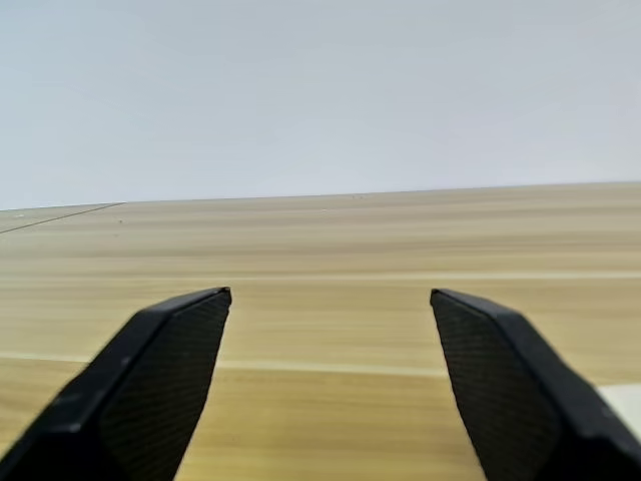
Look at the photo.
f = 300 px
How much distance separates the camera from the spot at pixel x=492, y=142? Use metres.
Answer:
about 0.487 metres
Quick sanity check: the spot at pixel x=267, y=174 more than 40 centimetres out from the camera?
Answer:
yes
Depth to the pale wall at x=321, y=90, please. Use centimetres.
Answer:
about 48.1 centimetres
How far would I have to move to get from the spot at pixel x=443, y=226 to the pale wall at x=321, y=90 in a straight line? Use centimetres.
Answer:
about 29.2 centimetres
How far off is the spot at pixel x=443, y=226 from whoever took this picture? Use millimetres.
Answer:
about 382 millimetres
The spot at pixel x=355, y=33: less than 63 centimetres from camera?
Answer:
yes
